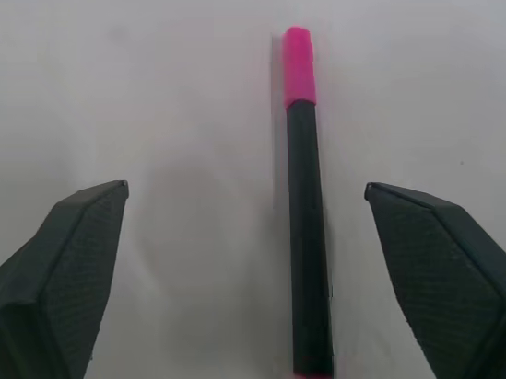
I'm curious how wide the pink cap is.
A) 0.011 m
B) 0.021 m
A
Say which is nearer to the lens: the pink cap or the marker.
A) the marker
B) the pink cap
A
